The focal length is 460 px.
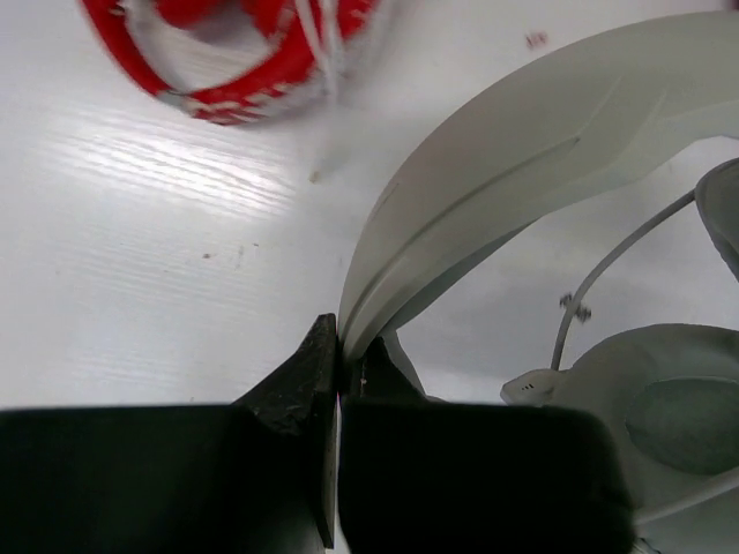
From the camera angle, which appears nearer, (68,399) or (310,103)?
(310,103)

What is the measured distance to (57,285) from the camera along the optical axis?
0.28m

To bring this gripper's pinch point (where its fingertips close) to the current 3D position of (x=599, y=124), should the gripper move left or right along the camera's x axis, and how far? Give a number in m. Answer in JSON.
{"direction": "right", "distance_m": 0.046}

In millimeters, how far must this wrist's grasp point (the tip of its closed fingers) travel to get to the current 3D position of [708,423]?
142

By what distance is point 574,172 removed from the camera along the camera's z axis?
0.08 m

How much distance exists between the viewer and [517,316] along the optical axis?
0.32 metres

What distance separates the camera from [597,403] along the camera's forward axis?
18.5cm

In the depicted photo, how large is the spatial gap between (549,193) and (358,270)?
0.05 m

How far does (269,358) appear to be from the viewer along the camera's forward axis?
30.7 centimetres

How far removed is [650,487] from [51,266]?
330 mm

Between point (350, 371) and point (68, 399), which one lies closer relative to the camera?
point (350, 371)

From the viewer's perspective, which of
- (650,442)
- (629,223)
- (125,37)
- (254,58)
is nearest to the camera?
(650,442)

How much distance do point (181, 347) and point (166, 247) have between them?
0.07 metres

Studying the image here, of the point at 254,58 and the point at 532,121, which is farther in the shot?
the point at 254,58

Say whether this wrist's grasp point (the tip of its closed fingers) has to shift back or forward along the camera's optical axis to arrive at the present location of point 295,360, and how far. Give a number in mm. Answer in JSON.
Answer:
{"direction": "back", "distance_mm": 45}

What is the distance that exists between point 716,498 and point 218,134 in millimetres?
292

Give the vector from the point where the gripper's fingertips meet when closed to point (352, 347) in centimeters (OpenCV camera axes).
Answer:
(0.2, 0.0, -3.9)

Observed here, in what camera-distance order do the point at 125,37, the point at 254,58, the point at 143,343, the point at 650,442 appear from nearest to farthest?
the point at 650,442 < the point at 125,37 < the point at 254,58 < the point at 143,343

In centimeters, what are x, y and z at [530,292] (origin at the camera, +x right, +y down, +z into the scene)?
(11.4, 0.8, 32.1)

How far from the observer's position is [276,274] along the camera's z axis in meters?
0.29

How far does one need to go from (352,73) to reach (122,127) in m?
0.14

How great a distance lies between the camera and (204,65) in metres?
0.26

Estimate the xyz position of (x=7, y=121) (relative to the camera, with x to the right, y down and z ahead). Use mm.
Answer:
(-206, -91, 255)

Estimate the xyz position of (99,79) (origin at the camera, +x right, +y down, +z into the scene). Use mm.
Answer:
(-154, -116, 257)

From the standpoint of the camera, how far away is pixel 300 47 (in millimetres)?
198

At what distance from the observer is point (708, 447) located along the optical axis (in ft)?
0.55

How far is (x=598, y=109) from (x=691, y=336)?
158 mm
